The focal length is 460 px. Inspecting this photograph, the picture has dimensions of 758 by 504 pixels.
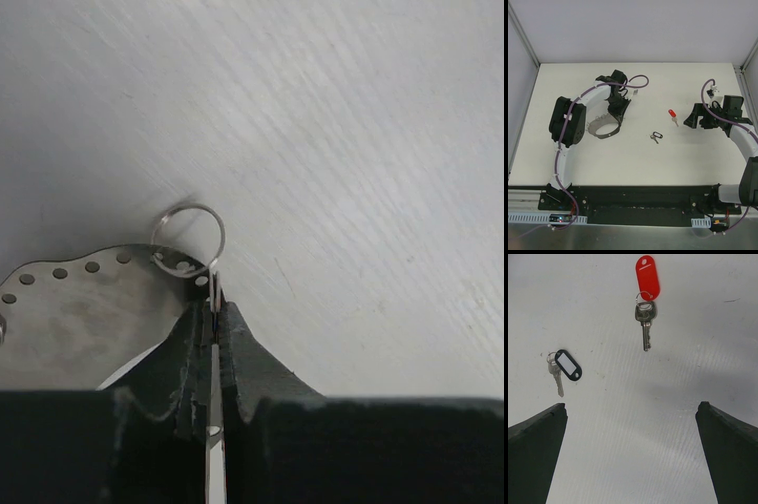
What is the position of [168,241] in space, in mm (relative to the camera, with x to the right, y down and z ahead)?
(-27, -3, 144)

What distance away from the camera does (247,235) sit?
0.496 feet

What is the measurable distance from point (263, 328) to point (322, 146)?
0.252 feet

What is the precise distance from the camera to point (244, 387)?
7.9 cm

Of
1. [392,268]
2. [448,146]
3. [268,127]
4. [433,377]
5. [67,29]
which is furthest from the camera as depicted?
[433,377]

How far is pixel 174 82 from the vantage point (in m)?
0.12

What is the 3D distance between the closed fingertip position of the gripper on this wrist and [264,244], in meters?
0.03

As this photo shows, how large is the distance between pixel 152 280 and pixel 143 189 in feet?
0.10

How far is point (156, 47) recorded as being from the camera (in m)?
0.11

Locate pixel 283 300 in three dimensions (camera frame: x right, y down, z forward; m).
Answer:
(0.011, 0.019, 0.175)

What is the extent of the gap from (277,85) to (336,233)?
5.9 cm

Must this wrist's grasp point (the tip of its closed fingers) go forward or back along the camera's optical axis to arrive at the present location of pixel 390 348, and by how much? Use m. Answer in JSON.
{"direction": "forward", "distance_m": 0.066}

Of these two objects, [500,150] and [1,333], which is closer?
[1,333]

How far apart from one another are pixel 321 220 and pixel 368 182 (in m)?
0.02

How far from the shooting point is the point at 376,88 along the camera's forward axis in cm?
13.3

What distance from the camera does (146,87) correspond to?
11.4cm

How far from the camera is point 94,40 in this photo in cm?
10.5

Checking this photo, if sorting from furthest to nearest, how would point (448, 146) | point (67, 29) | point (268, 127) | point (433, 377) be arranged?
point (433, 377) → point (448, 146) → point (268, 127) → point (67, 29)

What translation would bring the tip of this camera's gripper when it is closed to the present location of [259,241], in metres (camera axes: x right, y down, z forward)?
(0.014, -0.023, 0.006)

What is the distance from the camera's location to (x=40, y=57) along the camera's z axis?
10.3 cm

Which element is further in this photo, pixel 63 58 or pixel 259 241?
pixel 259 241

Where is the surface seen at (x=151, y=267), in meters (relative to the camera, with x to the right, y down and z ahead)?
(-0.032, 0.005, 0.142)

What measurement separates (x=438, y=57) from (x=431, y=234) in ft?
0.22

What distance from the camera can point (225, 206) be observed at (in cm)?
14.2

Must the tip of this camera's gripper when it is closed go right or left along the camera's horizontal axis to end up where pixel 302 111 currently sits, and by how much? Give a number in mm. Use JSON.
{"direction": "right", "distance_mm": 26}

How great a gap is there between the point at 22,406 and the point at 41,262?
0.368 feet
